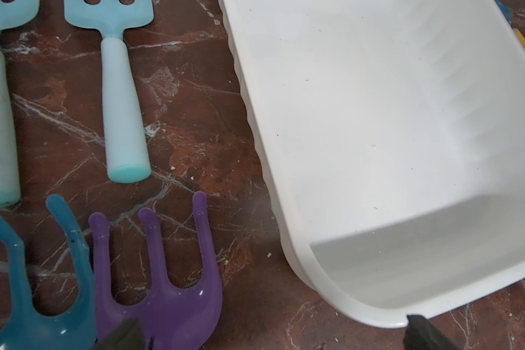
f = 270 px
Distance the end effector must still advance to come level with the purple fork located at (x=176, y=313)? Tell me briefly. -> The purple fork: 4.9 centimeters.
Should the jaws be shifted right to match up with the purple fork? Reply YES or NO. -> NO
